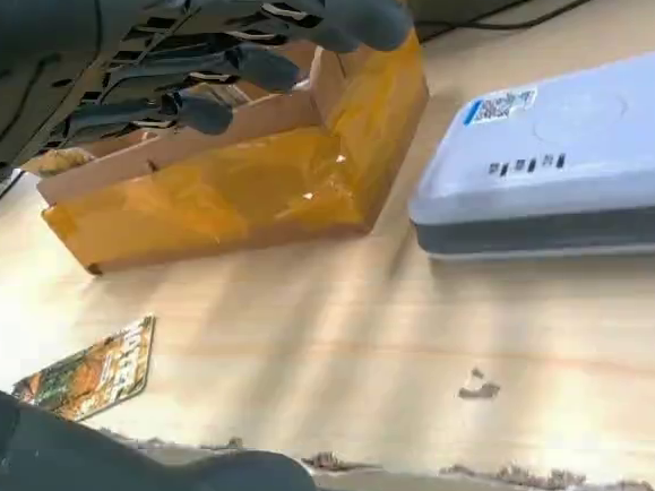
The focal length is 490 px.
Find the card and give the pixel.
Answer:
[87, 369]

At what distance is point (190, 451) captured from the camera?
0.17 m

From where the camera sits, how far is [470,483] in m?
0.12

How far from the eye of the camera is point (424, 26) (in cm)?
44.2

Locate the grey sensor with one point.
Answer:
(594, 149)

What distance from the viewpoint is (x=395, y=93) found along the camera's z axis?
285mm

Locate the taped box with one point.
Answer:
(255, 182)
